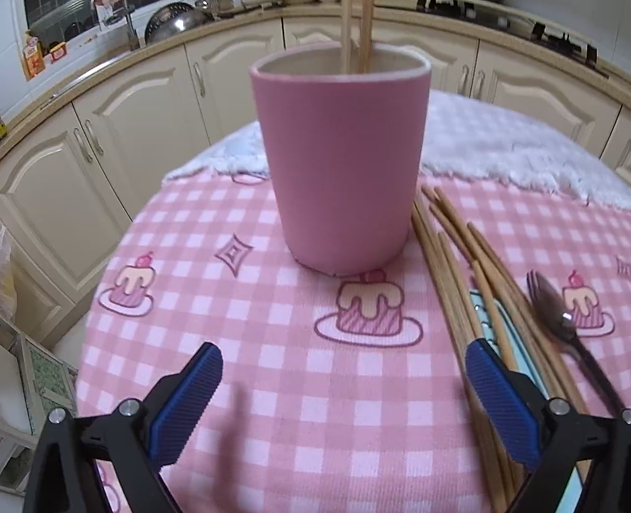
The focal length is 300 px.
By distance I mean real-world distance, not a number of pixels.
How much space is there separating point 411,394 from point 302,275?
0.088 meters

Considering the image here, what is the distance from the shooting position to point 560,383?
0.344 feet

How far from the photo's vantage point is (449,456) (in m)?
0.100

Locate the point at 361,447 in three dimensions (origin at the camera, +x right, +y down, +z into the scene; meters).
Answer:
(0.018, 0.083, 0.109)

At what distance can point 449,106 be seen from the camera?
0.990 feet

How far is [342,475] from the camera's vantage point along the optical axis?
10.2 centimetres

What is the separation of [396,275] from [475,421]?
0.091 meters

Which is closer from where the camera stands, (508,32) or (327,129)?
(327,129)

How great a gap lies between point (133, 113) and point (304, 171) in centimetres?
100.8

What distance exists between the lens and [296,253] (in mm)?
172

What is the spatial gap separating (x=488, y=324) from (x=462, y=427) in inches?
2.25

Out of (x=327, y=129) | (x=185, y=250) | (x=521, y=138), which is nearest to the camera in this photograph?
(x=327, y=129)

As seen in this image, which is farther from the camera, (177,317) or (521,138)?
(521,138)

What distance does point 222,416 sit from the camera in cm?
12.3

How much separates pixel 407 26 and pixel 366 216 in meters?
0.858

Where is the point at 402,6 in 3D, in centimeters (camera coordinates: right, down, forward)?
(29.9, -94.9, 79.0)

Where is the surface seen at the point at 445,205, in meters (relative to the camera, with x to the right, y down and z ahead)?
(0.089, -0.036, 0.190)

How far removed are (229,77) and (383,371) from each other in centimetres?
117.6

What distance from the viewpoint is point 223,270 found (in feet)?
0.585

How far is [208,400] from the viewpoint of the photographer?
0.323ft

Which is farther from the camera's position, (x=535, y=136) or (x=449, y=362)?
(x=535, y=136)

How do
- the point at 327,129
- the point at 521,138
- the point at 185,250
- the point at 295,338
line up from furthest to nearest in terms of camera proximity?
the point at 521,138 > the point at 185,250 > the point at 295,338 > the point at 327,129

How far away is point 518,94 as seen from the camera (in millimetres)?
547
